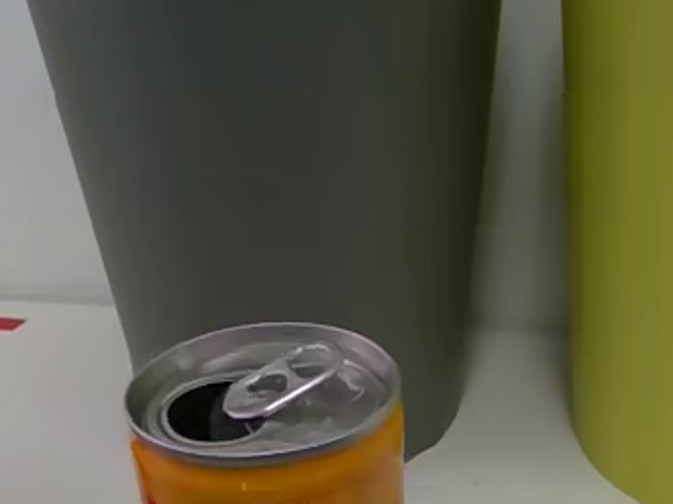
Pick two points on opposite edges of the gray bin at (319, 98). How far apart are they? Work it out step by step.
Physical size ≈ 16.5 cm
Edges: (62, 114), (481, 160)
Apparent size = sqrt((481 - 62)^2 + (160 - 114)^2) = 422 px
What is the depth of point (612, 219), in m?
0.278
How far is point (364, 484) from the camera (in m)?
0.136
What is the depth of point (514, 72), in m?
0.401
